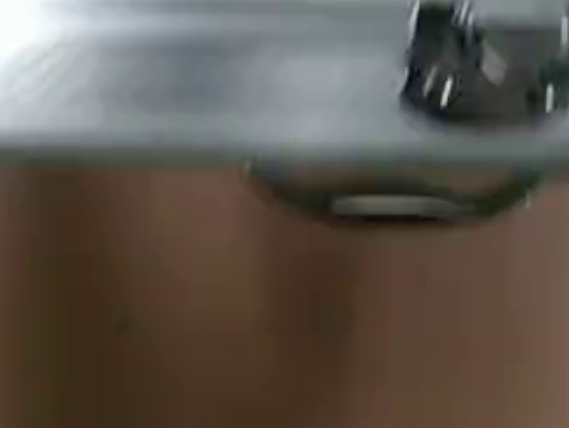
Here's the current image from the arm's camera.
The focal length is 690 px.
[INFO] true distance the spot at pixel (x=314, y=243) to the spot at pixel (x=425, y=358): 11.2 cm
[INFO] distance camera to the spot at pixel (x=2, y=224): 42.8 cm
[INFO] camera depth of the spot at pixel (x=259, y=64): 13.8 cm
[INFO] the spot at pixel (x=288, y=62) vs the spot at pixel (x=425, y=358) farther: the spot at pixel (x=425, y=358)
